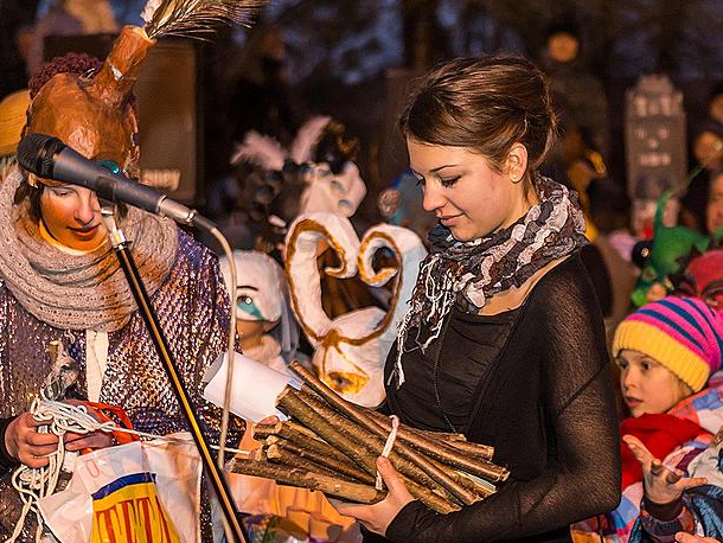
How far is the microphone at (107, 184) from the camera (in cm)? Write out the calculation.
Edges: (20, 152), (198, 214)
Actual size across the view ≈ 33.1 cm
Size in the image = √((198 - 20)² + (214 - 152)²) = 188 px
Focal length ≈ 1540 px
Depth = focal length · actual size / size in the image = 1540 · 33.1 / 188 = 271.1 cm
